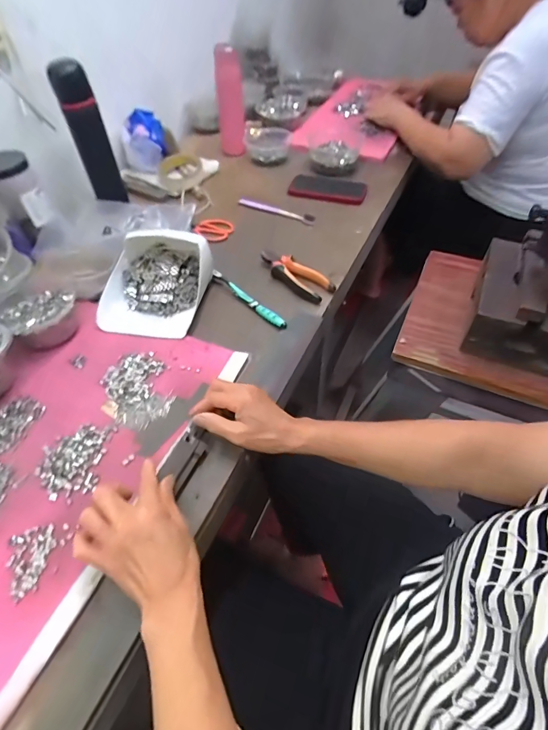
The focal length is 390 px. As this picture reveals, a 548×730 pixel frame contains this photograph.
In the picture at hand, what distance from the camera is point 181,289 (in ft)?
2.020

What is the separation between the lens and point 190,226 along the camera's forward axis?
0.785m

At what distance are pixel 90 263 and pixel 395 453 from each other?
57.7cm

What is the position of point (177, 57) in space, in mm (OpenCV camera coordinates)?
(-335, -1064, 1334)

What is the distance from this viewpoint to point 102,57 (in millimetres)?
1399

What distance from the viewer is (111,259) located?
2.167ft

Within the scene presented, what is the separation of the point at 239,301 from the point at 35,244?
0.424 m

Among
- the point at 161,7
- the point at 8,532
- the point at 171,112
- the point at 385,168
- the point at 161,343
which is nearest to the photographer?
the point at 8,532

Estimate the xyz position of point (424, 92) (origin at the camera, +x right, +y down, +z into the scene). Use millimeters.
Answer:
(445, -808, 1143)

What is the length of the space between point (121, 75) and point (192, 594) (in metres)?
1.698

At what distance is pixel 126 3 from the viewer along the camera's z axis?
121.9cm

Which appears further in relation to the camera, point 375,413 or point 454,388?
point 375,413

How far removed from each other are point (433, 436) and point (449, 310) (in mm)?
308

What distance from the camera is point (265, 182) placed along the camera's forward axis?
878 millimetres

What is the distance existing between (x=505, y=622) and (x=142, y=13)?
1.708m

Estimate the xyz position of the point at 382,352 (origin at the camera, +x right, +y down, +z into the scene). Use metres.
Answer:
(0.304, -0.034, 1.081)

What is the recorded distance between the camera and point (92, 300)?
63.5 cm

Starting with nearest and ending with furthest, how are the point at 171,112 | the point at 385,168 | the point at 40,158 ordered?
1. the point at 40,158
2. the point at 385,168
3. the point at 171,112

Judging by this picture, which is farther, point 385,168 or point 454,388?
point 385,168

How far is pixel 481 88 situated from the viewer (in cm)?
87.2

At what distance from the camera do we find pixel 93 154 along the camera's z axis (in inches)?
29.50

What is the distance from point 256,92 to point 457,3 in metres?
0.517

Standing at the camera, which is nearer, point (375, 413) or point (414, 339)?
point (414, 339)
